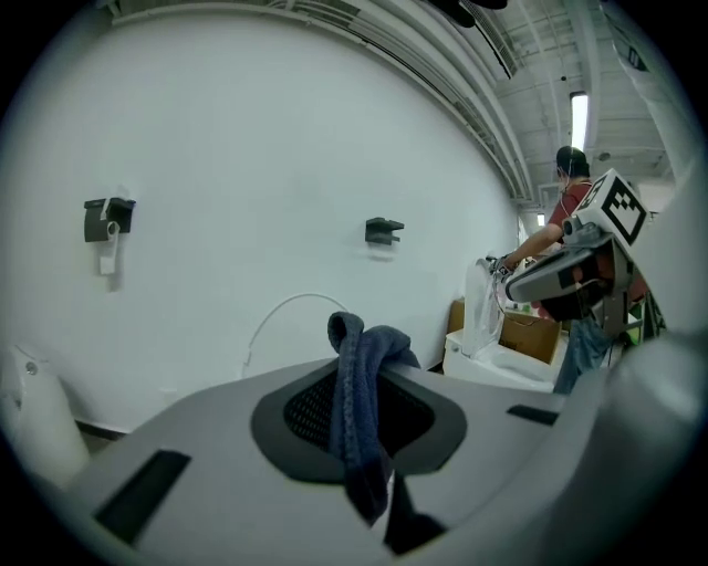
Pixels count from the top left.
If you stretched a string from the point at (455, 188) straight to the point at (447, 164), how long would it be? 225 mm
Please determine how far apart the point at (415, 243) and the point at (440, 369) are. 1161 mm
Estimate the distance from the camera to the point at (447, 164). 1175 mm
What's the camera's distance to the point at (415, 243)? 977 mm
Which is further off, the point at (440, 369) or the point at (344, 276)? the point at (440, 369)
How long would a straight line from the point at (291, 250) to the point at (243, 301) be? 255 mm
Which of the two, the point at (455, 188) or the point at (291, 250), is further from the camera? the point at (455, 188)
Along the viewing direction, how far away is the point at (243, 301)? 528 mm
